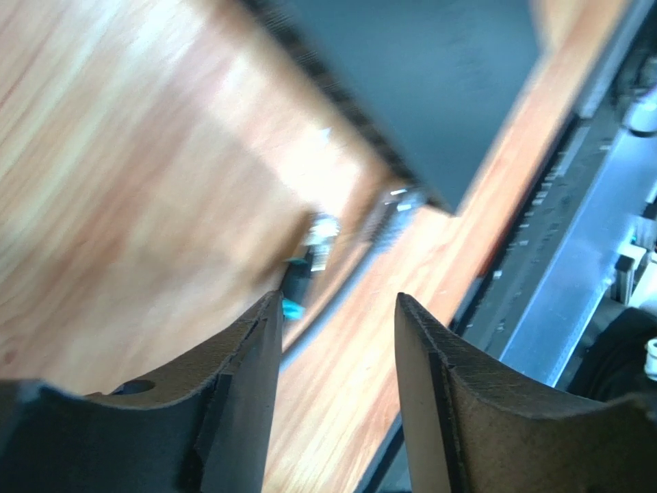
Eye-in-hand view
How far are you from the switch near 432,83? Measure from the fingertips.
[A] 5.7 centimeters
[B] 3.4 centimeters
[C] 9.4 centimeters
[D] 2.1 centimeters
[C]
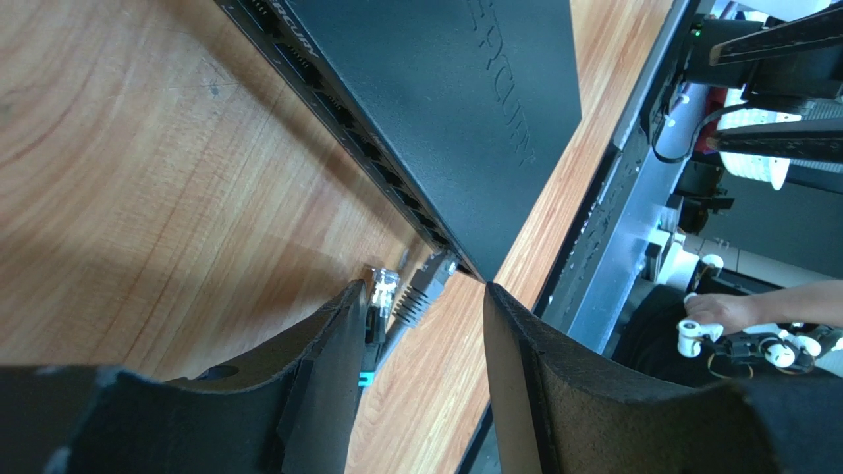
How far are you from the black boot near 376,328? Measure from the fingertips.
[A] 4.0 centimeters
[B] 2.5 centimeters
[B]
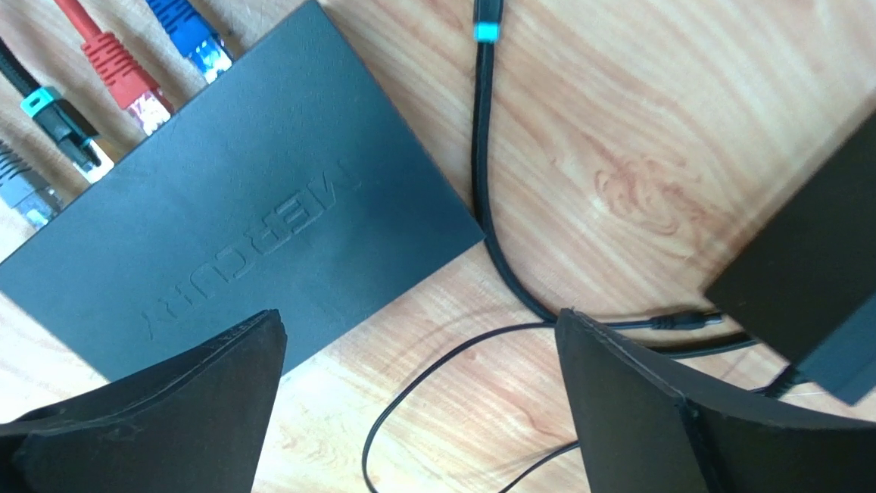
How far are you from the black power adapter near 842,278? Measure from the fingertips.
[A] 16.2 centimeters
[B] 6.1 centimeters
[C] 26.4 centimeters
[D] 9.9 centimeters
[A]
